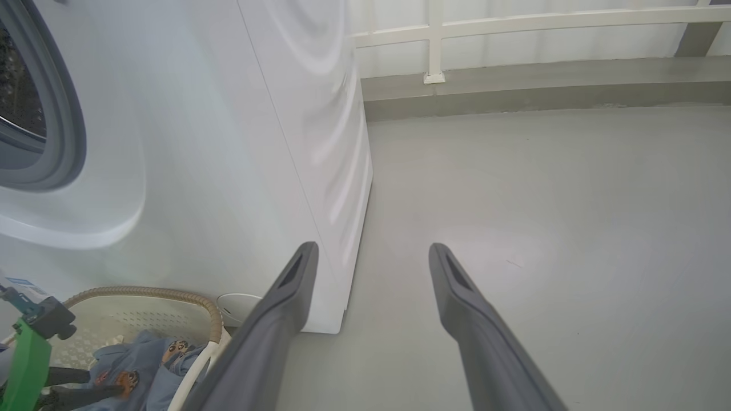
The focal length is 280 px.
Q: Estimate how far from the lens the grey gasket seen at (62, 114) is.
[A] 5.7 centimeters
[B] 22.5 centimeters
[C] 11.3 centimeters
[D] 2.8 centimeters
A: B
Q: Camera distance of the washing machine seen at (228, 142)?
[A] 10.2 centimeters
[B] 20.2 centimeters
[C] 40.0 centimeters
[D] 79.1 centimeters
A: B
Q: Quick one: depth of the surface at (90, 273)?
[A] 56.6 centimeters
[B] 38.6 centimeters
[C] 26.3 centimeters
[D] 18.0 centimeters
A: B
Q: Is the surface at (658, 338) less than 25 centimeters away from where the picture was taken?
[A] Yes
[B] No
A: B
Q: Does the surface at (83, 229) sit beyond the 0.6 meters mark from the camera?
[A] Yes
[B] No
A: B
